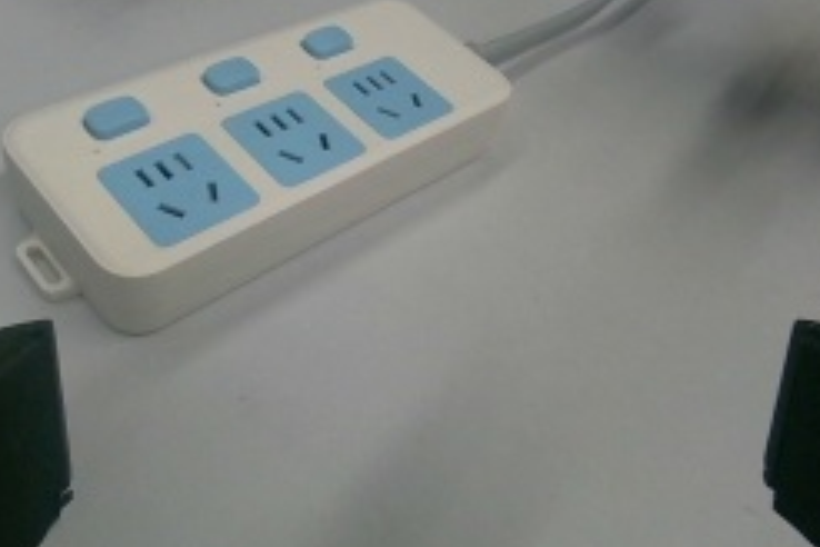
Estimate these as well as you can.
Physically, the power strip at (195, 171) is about 18 centimeters in length.
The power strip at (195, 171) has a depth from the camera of 21 centimeters.
